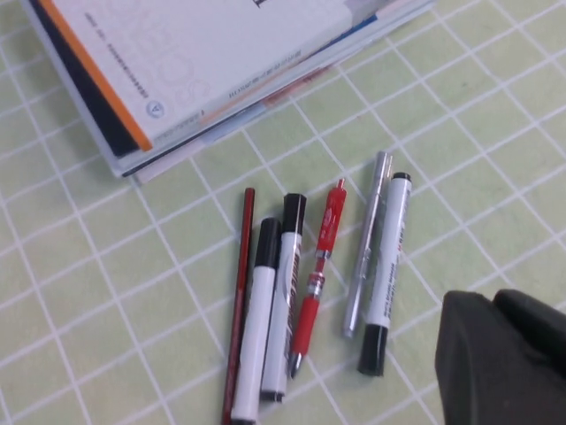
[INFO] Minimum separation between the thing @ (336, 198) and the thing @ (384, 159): 1.5 cm
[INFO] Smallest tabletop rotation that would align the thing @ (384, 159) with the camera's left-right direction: 76 deg
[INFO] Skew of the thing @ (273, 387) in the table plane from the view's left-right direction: 84 deg
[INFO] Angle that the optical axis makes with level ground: 67 deg
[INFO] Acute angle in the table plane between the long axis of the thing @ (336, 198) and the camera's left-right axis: 75 deg
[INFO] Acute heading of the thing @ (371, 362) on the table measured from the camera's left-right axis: 77 deg
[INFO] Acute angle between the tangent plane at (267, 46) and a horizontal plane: 4 deg
